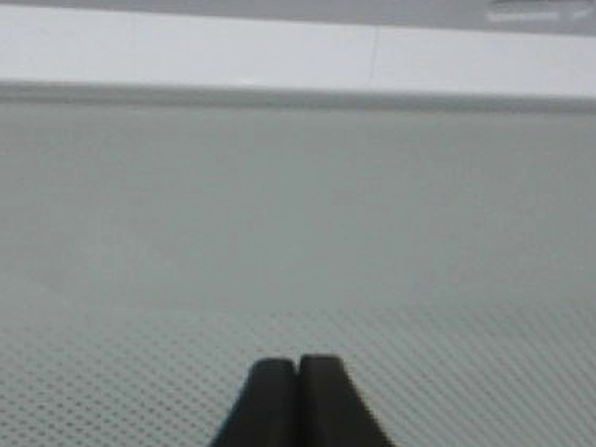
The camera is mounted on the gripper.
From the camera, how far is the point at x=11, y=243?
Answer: It's about 11.7 centimetres away.
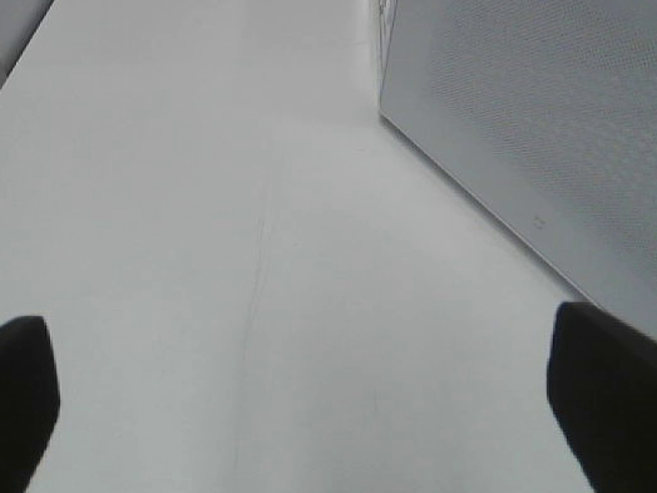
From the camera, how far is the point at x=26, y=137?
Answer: It's about 51.4 centimetres away.
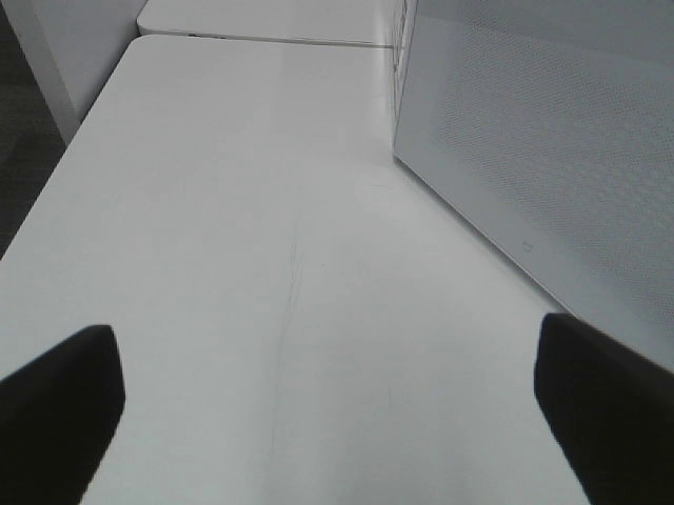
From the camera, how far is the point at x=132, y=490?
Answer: It's about 33.3 centimetres away.
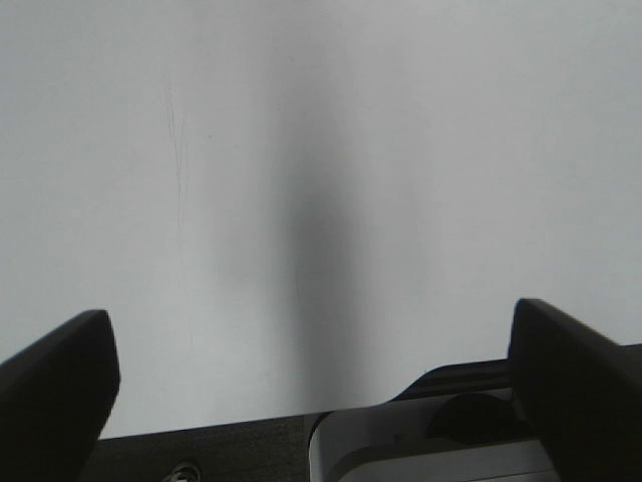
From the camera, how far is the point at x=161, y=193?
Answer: It's about 37.0 centimetres away.
